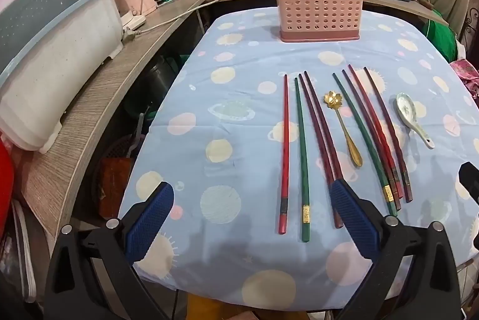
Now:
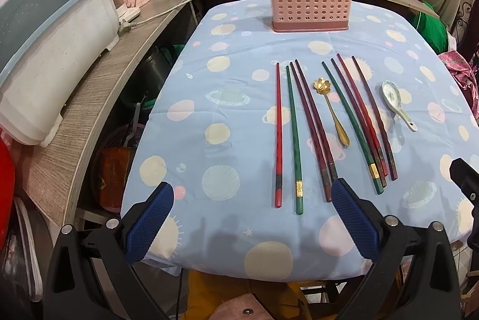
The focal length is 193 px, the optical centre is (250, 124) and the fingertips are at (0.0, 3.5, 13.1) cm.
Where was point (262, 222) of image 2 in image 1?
[264, 249]
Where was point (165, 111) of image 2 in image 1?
[165, 123]
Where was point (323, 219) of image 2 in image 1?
[331, 247]
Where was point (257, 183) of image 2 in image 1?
[260, 207]
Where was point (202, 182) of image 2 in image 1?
[201, 203]
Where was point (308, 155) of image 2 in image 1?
[317, 176]
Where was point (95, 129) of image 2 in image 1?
[92, 140]
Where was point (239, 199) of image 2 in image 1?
[240, 222]
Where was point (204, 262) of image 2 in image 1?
[201, 286]
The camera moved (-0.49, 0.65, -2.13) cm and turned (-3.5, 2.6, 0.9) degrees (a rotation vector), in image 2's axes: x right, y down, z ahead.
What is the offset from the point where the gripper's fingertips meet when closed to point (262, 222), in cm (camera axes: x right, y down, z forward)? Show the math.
Same point in image 1: (264, 249)
Lens distortion: too large to triangulate
Depth by eye: about 19.4 cm
Right of the camera: about 1.3 cm
Down from the camera: about 10.8 cm
From the fingertips = (right, down, depth) - fingertips = (1.3, 10.8, 19.4) - (0.0, 3.5, 13.1) = (1.3, 7.3, 6.3) cm
Is that point where the fingertips would close? no
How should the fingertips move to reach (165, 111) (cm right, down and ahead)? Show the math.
Same point in image 1: (165, 123)
Lens distortion: too large to triangulate
Depth by eye: about 30.3 cm
Right of the camera: about -14.4 cm
Down from the camera: about -2.3 cm
From the fingertips = (right, down, depth) - fingertips = (-14.4, -2.3, 30.3) - (0.0, 3.5, 13.1) = (-14.4, -5.8, 17.2) cm
Is that point where the fingertips would close? no
